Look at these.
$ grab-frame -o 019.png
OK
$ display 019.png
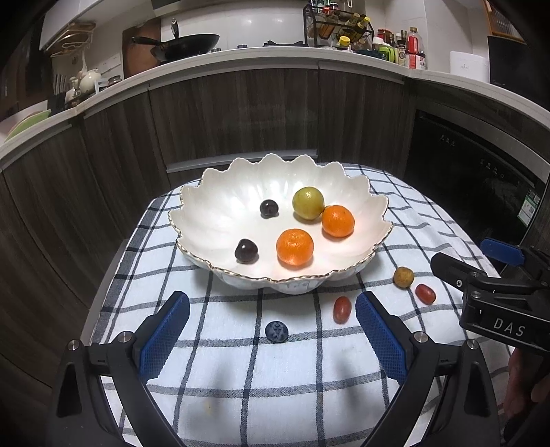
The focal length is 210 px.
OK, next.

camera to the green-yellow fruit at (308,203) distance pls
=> 296 millimetres
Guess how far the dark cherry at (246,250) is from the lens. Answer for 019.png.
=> 250 millimetres
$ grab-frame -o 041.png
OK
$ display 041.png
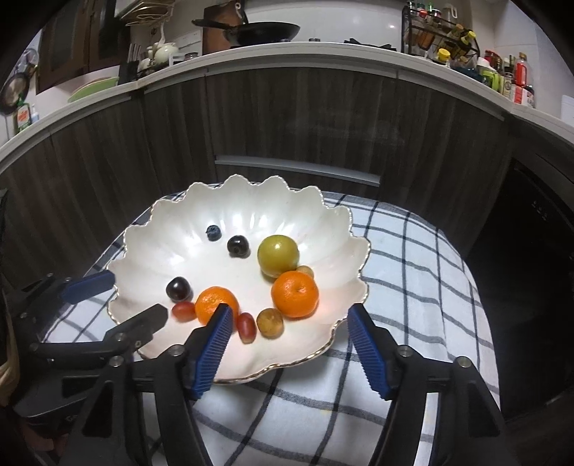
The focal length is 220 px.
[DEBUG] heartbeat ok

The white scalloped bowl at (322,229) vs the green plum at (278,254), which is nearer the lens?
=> The green plum
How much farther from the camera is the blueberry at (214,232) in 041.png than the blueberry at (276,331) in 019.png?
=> 119 millimetres
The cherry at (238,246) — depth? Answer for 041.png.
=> 274 millimetres
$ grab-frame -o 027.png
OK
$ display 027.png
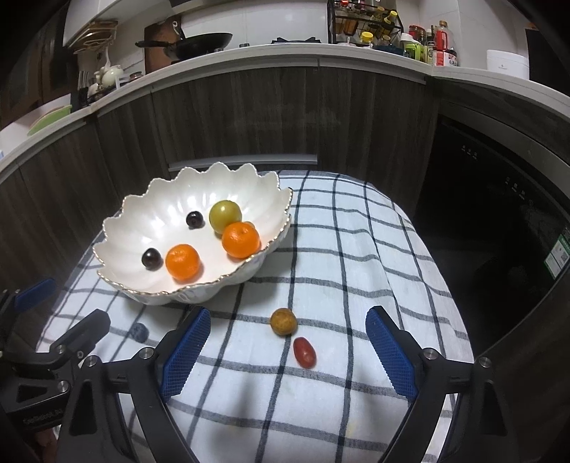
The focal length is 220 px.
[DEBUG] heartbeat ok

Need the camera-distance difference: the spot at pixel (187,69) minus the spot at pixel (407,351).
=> 413 millimetres
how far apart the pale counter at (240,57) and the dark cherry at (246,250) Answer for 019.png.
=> 623 millimetres
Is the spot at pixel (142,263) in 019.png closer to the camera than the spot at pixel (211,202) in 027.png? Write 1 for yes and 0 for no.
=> 1
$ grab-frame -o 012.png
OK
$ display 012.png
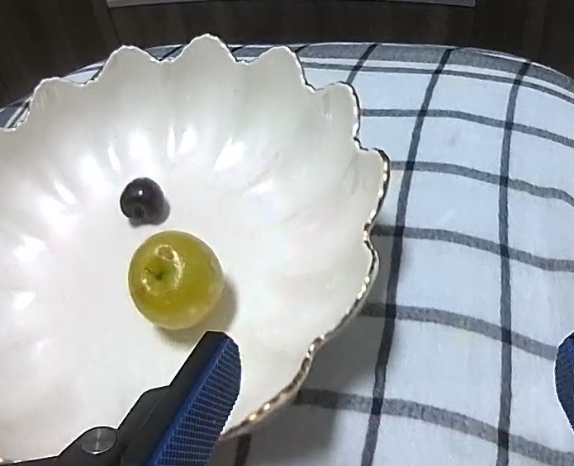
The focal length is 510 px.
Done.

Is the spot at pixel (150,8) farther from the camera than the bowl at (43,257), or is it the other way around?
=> The spot at pixel (150,8)
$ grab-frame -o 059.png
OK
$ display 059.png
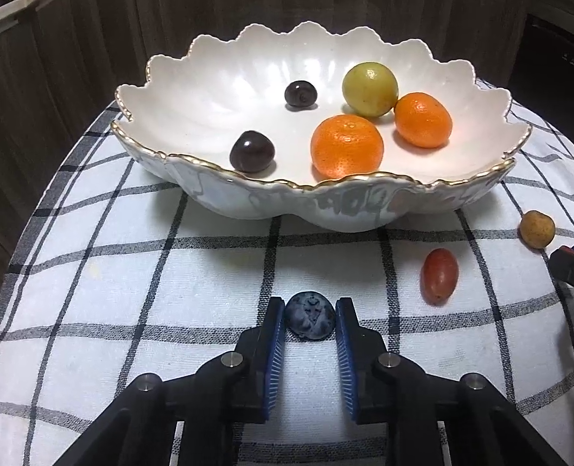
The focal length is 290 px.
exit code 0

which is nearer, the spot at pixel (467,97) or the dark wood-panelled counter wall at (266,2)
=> The spot at pixel (467,97)
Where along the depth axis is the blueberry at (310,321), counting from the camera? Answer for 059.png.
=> 116 millimetres
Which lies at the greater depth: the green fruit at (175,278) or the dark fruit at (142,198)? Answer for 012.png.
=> The dark fruit
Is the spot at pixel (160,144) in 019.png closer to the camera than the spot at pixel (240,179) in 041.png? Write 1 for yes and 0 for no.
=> 0
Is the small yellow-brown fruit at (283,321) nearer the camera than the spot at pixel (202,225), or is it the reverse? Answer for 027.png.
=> The small yellow-brown fruit at (283,321)
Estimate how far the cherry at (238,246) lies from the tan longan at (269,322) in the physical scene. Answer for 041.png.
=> 116 millimetres
